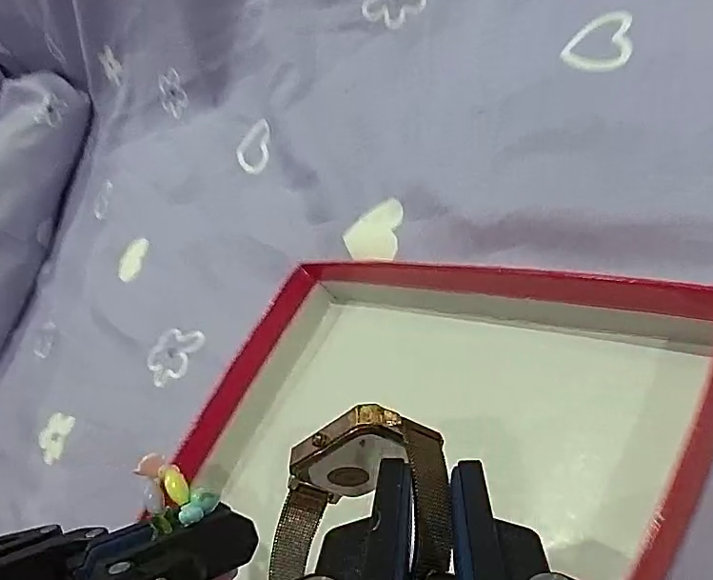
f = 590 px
What's the distance to the rose-gold watch at pixel <360, 471> from the camera position? Roughly is fine. Tell me briefly.

The rose-gold watch at pixel <360, 471> sits about 0.14 meters away.

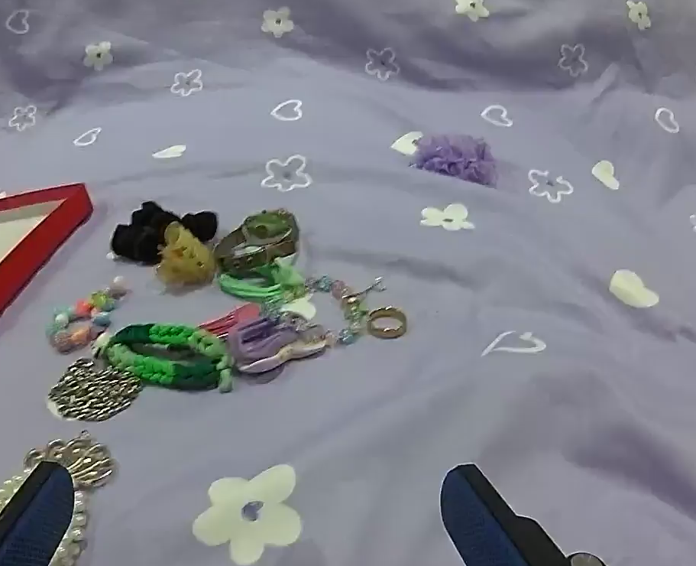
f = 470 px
What's the distance to the purple flowered bedspread at pixel <473, 383> from the camera position? Roughly is fine. Tell me briefly.

The purple flowered bedspread at pixel <473, 383> sits about 0.20 meters away.

